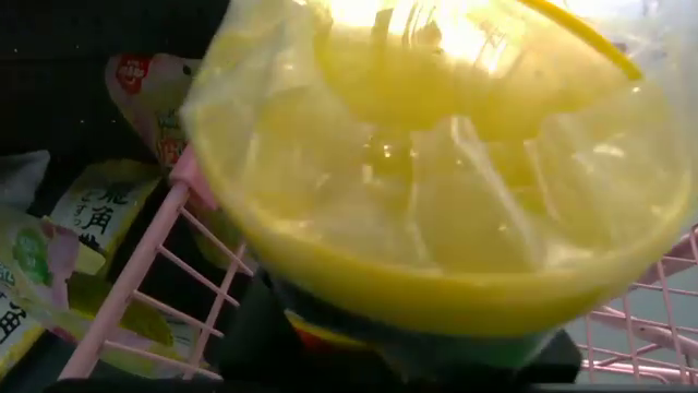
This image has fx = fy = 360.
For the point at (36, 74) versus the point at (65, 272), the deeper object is the point at (36, 74).
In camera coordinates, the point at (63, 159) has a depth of 52.1 centimeters.
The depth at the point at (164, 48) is 29.5 centimeters.
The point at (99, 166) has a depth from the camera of 48.9 centimeters.
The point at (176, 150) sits 30.3 centimeters from the camera.
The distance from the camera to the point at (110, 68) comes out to 30.2 centimeters.
